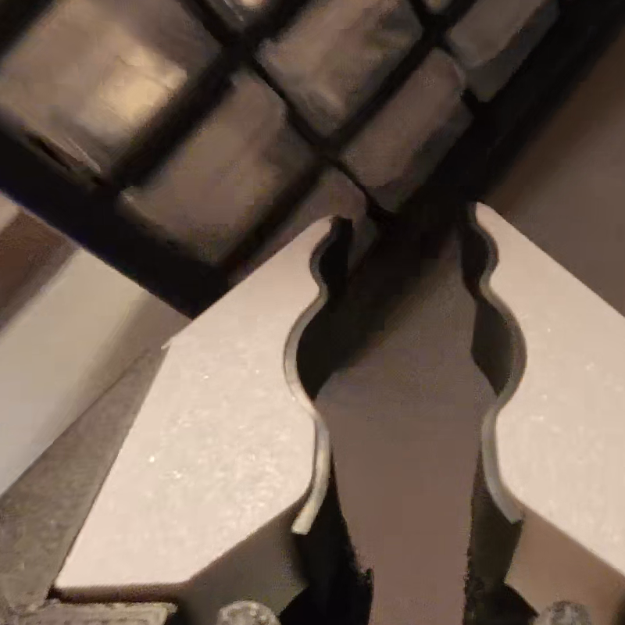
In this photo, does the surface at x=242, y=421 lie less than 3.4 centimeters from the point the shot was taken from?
no
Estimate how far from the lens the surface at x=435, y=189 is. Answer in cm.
24.6 centimeters
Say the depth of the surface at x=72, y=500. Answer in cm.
7.8 centimeters
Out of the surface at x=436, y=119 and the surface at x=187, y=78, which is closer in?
the surface at x=187, y=78
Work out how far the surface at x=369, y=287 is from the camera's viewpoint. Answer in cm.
24.2 centimeters
